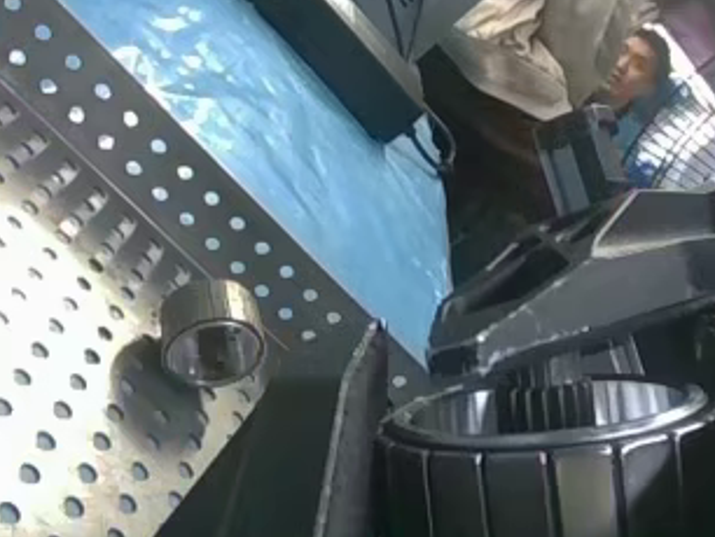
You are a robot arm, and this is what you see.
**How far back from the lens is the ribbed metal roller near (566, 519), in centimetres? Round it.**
Its depth is about 7cm.

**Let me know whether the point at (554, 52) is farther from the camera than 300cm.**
no

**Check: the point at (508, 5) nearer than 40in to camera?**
no

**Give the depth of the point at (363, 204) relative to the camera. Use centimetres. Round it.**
Estimated at 62cm.

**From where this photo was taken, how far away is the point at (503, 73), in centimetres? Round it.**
Estimated at 134cm.

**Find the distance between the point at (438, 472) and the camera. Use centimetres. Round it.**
About 8cm from the camera.

